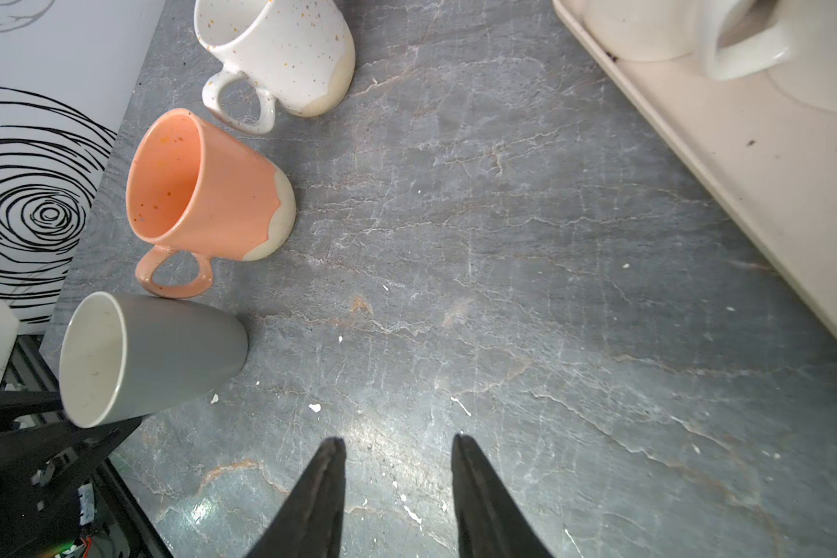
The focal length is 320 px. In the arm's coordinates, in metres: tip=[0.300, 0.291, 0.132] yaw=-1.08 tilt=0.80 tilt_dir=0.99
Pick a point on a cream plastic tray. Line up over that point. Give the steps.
Cream plastic tray: at (776, 156)
Where the gripper would land: (479, 393)
Gap right in the image ≈ 0.152 m
Gap up in the image ≈ 0.112 m
Image right, in the arm's axes = (cos(yaw), sin(yaw)) = (cos(-1.08), sin(-1.08)) = (0.471, -0.882)
Image up, in the arm's axes = (-sin(yaw), cos(yaw)) = (0.882, 0.471)
Move = gap right × image right + gap up × image up = 0.152 × (0.471, -0.882) + 0.112 × (0.882, 0.471) = (0.170, -0.081) m
Goal = tip + move = (0.300, 0.291) + (0.170, -0.081) = (0.470, 0.210) m
Distance to move = √(0.170² + (-0.081)²) = 0.188 m
Lined up already (within 0.02 m)? 0.188 ≥ 0.02, so no
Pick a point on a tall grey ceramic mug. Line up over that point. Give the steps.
Tall grey ceramic mug: at (147, 351)
Where the gripper would land: (479, 393)
Gap right in the image ≈ -0.185 m
Gap up in the image ≈ 0.025 m
Image right, in the arm's axes = (cos(yaw), sin(yaw)) = (cos(-1.08), sin(-1.08)) = (0.471, -0.882)
Image up, in the arm's axes = (-sin(yaw), cos(yaw)) = (0.882, 0.471)
Move = gap right × image right + gap up × image up = -0.185 × (0.471, -0.882) + 0.025 × (0.882, 0.471) = (-0.065, 0.175) m
Goal = tip + move = (0.300, 0.291) + (-0.065, 0.175) = (0.235, 0.466) m
Distance to move = √((-0.065)² + 0.175²) = 0.187 m
Lined up already (within 0.02 m)? 0.187 ≥ 0.02, so no
